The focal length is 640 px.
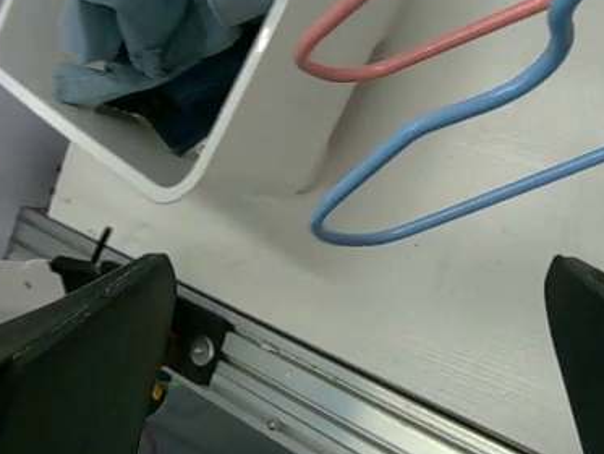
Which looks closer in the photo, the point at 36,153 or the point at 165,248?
the point at 165,248

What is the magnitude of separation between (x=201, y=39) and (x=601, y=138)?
0.321 m

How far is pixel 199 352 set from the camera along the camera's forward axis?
0.654m

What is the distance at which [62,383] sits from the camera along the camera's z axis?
100 mm

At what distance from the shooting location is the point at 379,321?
550mm

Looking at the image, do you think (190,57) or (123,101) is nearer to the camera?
(190,57)

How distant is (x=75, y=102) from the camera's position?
1.950 feet

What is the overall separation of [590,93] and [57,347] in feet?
1.515

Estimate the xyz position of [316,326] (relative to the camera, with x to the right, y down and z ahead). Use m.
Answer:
(0.014, 0.089, 0.587)

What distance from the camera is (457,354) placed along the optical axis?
50.6 centimetres

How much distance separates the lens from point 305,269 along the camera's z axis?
60.1 centimetres

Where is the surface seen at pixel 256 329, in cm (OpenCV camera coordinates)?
(-4.2, 9.8, 62.7)

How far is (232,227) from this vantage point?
660 millimetres

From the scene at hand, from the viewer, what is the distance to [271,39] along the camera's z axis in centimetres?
43.9

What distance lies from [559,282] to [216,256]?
55.1 centimetres

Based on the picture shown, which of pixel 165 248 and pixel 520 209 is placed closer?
pixel 520 209

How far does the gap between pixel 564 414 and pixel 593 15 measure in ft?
0.991

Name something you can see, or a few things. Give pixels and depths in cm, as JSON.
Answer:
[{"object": "metal rail", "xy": [379, 425], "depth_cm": 54.0}]
